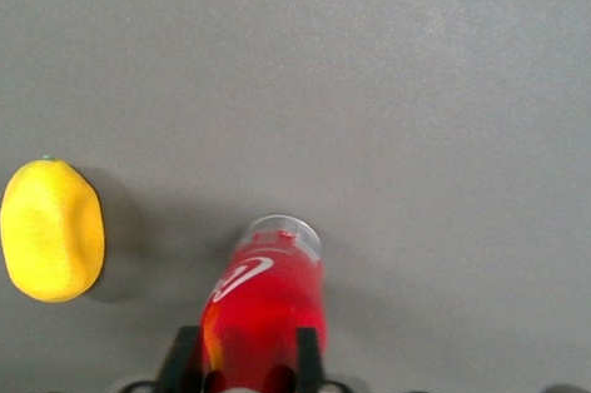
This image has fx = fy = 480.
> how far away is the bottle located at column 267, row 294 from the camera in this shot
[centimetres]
16.4 cm
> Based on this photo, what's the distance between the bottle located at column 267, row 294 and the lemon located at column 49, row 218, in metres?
0.137 m
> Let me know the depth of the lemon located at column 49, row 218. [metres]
0.242 m
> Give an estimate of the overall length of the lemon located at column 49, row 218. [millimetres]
77 mm
